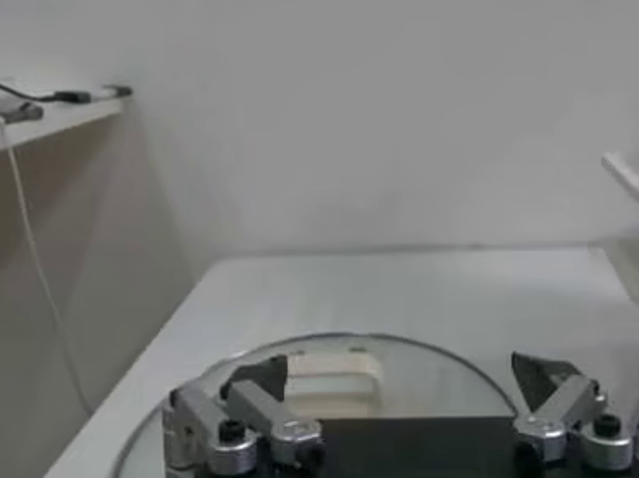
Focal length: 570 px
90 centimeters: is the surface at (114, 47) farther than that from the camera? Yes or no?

no

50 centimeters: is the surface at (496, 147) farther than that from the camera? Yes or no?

yes

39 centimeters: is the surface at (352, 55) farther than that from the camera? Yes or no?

yes

